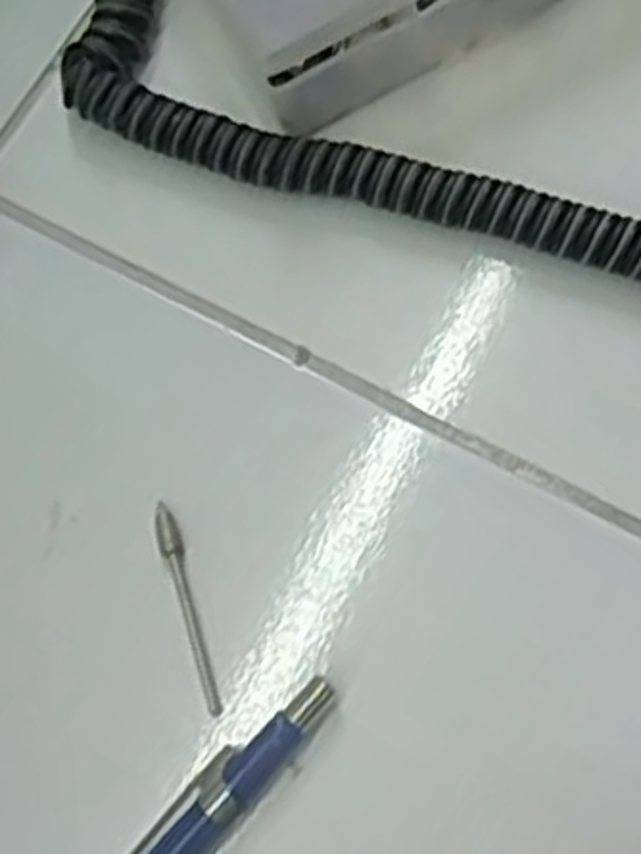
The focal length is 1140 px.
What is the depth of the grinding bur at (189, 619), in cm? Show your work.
Endpoints: (161, 501), (211, 717)
Physical size ≈ 4.7 cm
Size in the image = √((211 − 161)² + (717 − 501)²) = 222 px
Depth = focal length × physical size ÷ size in the image = 1140 × 4.7 ÷ 222 = 24.1 cm
